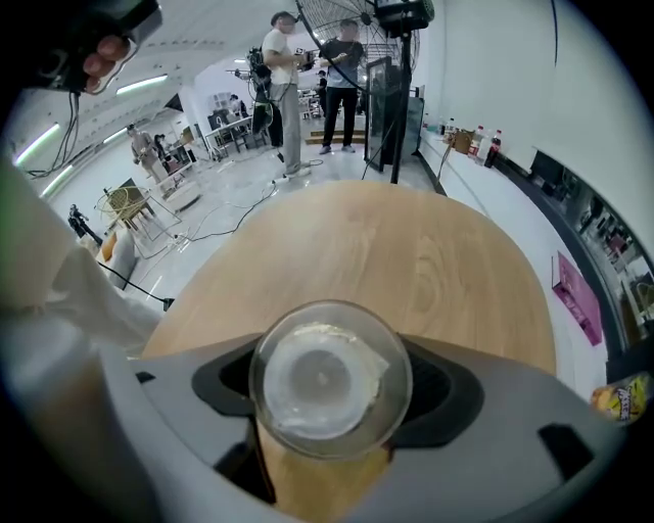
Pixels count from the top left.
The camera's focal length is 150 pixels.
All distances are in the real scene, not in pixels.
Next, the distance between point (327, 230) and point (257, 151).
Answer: Just about 361.6 cm.
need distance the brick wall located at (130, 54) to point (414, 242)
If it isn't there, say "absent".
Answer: absent
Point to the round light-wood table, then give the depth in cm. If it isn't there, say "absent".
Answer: (409, 240), 19.1 cm
